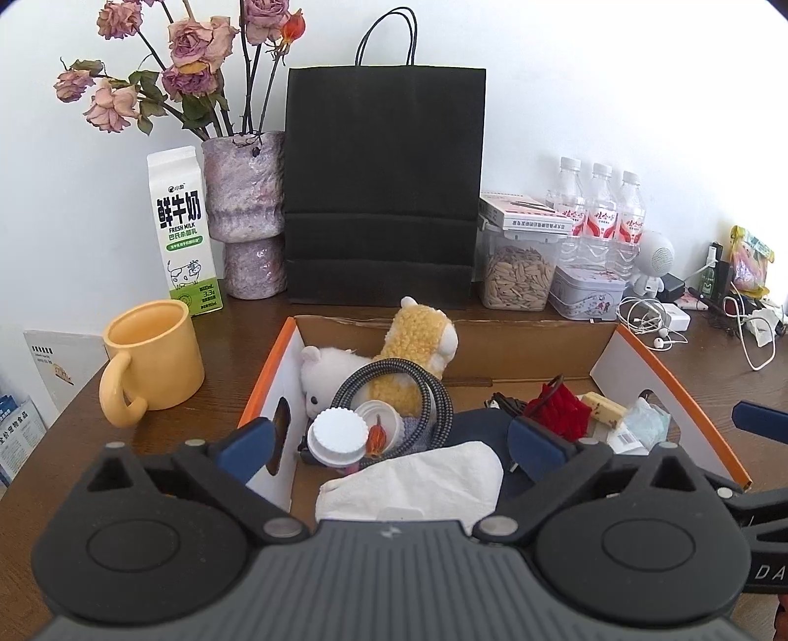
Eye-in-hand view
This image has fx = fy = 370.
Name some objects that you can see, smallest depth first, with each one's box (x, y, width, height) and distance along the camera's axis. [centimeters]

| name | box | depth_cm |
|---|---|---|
| red cloth | [522, 383, 70, 59] | 20.0 |
| white cloth | [316, 441, 187, 93] | 20.1 |
| black coiled hose | [331, 358, 122, 109] | 25.1 |
| yellow mug | [99, 300, 105, 127] | 28.1 |
| yellow plush toy | [368, 297, 90, 120] | 28.1 |
| white plush toy | [300, 346, 71, 73] | 28.8 |
| cardboard box | [239, 316, 512, 209] | 34.7 |
| milk carton | [147, 146, 75, 170] | 39.1 |
| cardboard box | [480, 192, 94, 43] | 40.7 |
| marbled vase | [202, 132, 84, 167] | 41.9 |
| black paper bag | [284, 64, 202, 243] | 42.9 |
| clear plastic jar | [482, 225, 84, 86] | 47.7 |
| plastic water bottle | [615, 171, 31, 74] | 49.5 |
| plastic water bottle | [584, 163, 33, 76] | 49.8 |
| plastic water bottle | [546, 157, 40, 79] | 50.7 |

